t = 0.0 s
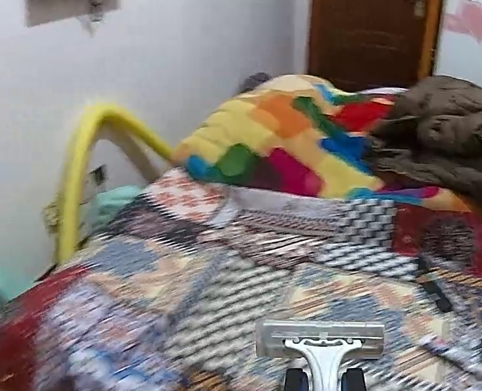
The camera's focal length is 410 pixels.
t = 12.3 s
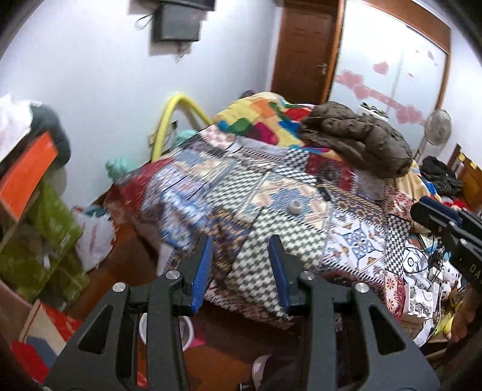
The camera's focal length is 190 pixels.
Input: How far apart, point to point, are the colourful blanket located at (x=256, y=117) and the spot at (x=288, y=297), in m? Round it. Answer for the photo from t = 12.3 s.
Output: 0.90 meters
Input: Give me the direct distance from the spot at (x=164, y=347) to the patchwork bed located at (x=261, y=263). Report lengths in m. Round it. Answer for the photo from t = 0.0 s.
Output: 0.21 meters
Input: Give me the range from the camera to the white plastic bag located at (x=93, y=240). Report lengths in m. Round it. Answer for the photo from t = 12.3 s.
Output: 0.68 meters
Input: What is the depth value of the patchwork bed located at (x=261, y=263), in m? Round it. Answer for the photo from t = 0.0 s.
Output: 0.61 meters
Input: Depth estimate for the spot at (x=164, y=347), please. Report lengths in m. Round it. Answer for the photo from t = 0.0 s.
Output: 0.46 meters
